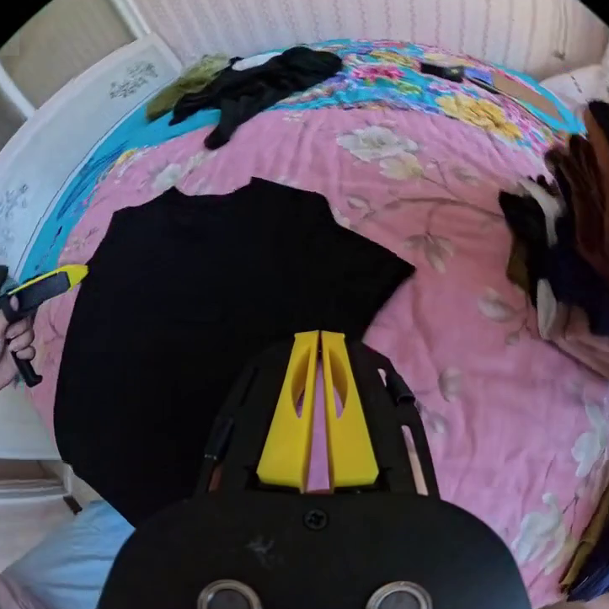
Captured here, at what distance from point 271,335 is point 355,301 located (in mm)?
92

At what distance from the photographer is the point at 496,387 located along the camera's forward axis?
0.170m

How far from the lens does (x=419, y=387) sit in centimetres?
18.9

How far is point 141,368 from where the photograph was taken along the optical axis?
25.6 cm

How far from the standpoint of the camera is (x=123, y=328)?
289 millimetres

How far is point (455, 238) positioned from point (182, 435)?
0.383 metres

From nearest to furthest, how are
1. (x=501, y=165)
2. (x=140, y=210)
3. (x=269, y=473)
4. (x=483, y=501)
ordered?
(x=269, y=473) → (x=483, y=501) → (x=501, y=165) → (x=140, y=210)

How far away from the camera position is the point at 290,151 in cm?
34.8

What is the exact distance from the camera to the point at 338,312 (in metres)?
0.230

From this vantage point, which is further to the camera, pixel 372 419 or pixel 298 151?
pixel 298 151

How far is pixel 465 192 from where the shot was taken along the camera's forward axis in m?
0.256

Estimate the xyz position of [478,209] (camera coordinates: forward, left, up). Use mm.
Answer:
(244, -221, 131)

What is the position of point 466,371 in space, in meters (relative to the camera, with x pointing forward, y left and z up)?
(0.185, -0.153, -0.059)

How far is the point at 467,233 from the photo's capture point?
0.776 feet

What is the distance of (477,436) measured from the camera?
0.157 meters

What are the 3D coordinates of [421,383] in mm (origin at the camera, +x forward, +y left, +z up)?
(189, -107, -70)

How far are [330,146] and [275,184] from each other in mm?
114

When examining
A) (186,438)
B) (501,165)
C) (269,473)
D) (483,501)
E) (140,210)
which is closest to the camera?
(269,473)

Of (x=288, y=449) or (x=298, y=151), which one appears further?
(x=298, y=151)

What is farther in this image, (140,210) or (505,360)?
(140,210)

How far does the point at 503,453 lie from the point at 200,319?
0.352 m

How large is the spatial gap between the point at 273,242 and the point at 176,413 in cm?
22.7

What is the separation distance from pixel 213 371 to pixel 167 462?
128mm
